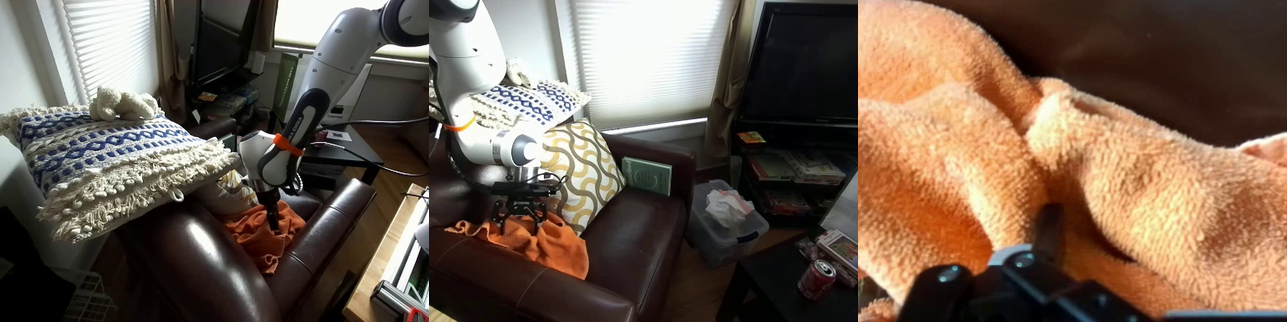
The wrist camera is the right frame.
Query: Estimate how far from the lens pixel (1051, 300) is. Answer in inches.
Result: The camera sees pixel (1051, 300) at a depth of 3.7 in.
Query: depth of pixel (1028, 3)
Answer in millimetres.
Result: The distance from the camera to pixel (1028, 3) is 197 mm.
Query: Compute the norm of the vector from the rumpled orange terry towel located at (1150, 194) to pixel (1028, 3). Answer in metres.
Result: Measured in 3D, the distance from the rumpled orange terry towel located at (1150, 194) to pixel (1028, 3) is 0.107 m.
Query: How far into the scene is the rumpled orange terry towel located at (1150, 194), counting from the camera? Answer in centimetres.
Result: The rumpled orange terry towel located at (1150, 194) is at a depth of 15.5 cm.
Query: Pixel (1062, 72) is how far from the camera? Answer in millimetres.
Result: Seen from the camera, pixel (1062, 72) lies at a depth of 221 mm.
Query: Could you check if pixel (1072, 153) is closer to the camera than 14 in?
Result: yes
